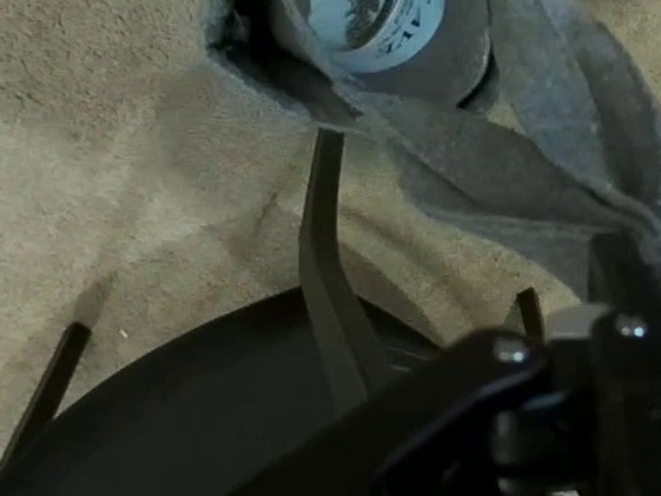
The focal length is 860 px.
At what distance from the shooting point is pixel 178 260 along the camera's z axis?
1.222 meters

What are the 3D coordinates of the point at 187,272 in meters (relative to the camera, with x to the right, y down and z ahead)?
(-0.185, 0.032, 1.228)

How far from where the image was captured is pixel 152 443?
2.507ft

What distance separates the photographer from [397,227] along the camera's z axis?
122.4 centimetres

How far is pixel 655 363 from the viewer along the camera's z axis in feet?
0.369

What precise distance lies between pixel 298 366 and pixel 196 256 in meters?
0.496

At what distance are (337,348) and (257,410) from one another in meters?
0.287

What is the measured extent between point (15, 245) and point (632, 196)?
1.144m

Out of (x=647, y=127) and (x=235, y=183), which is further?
(x=235, y=183)

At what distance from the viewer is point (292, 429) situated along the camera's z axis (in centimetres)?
76.1

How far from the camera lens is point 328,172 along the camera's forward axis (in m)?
0.924

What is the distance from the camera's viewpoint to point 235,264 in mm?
1225

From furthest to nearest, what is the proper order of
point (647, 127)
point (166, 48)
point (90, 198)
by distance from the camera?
point (90, 198) > point (166, 48) > point (647, 127)

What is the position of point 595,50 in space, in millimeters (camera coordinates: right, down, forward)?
(51, -39, 161)

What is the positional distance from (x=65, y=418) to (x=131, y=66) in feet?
1.611

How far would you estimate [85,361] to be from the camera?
127.4 centimetres

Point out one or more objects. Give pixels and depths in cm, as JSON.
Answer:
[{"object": "chair seat", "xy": [205, 462], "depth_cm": 76.5}, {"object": "straps", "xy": [559, 133], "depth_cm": 16.5}]

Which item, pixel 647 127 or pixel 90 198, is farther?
pixel 90 198
